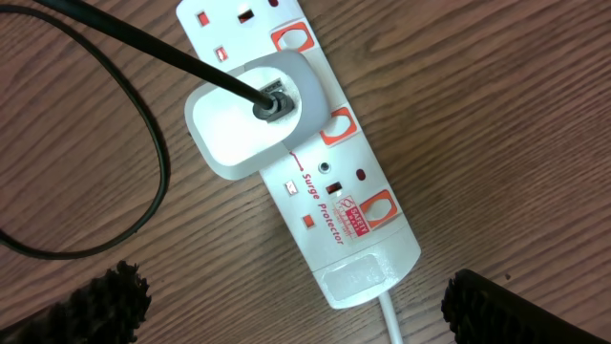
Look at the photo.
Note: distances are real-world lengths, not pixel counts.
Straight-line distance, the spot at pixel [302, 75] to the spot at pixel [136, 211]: 15 cm.
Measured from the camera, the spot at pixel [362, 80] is 19 cm away.
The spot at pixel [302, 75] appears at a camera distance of 15 cm.
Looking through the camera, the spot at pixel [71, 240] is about 22 cm away.
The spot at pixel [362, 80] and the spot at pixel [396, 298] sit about 15 cm from each other.
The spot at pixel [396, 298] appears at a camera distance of 21 cm.
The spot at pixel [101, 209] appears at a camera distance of 22 cm.
